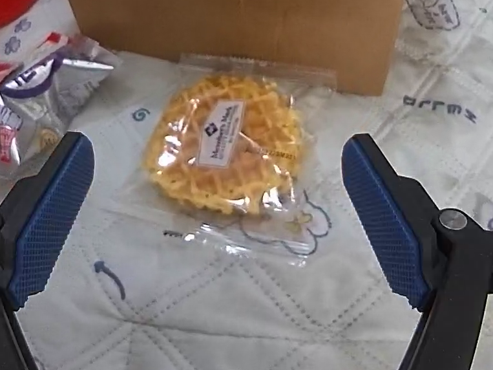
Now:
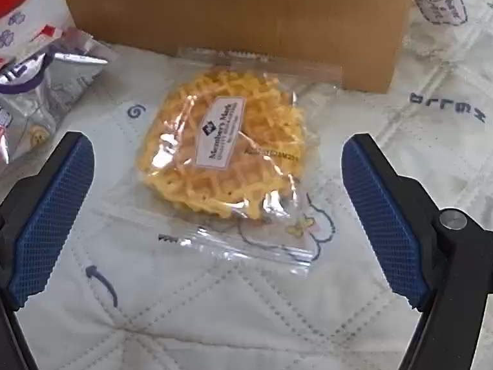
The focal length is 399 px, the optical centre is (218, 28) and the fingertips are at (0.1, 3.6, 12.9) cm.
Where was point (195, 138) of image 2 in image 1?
[198, 139]
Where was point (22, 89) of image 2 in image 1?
[31, 94]
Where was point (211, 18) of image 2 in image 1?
[212, 25]
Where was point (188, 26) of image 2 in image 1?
[190, 33]
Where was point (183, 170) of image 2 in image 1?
[186, 169]
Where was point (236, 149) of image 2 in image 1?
[237, 149]
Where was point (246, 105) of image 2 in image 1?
[246, 107]
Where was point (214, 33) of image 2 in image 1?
[215, 40]
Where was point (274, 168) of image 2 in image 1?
[273, 167]
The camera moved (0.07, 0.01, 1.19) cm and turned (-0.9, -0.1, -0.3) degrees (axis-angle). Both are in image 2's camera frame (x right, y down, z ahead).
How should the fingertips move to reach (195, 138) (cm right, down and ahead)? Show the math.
In image 1: (198, 139)
Lens distortion: small
With the camera's turn undone = (198, 139) rotated by (0.9, 0.1, 0.3) degrees = (198, 132)
Disparity in y = 132 - 138 = -6 px, too small to triangulate
Depth by eye ~ 19.1 cm
Right of the camera = (x - centre x) * depth / focal length = (195 - 218) * 19.1 / 399 = -1.1 cm
Down from the camera = (y - centre y) * depth / focal length = (138 - 28) * 19.1 / 399 = 5.3 cm
Offset = (right, down, depth) - fingertips = (-1.1, 5.3, 19.1) - (0.1, 3.6, 12.9) = (-1.2, 1.7, 6.2) cm
Would the fingertips close on that exact spot? no
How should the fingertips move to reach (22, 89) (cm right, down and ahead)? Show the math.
In image 1: (31, 94)
Lens distortion: too large to triangulate
Depth by eye ~ 21.3 cm
Right of the camera ~ -11.6 cm
Down from the camera ~ 3.6 cm
Offset = (right, down, depth) - fingertips = (-11.6, 3.6, 21.3) - (0.1, 3.6, 12.9) = (-11.7, 0.0, 8.4) cm
Would the fingertips close on that exact spot? no
